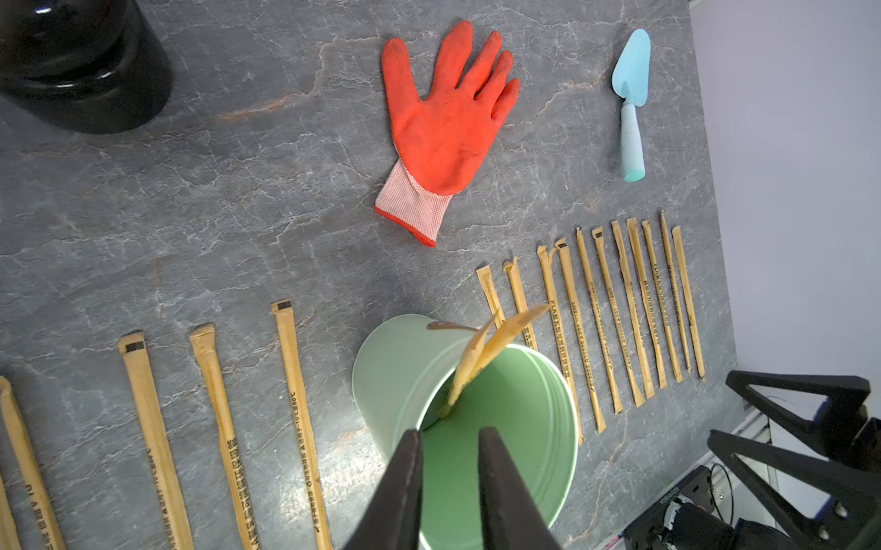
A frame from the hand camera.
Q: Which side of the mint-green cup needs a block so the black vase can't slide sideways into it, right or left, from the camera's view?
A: left
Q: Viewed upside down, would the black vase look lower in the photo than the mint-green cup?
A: yes
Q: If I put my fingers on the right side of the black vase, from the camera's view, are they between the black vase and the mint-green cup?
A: yes
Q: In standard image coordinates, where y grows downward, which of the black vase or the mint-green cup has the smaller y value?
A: the black vase
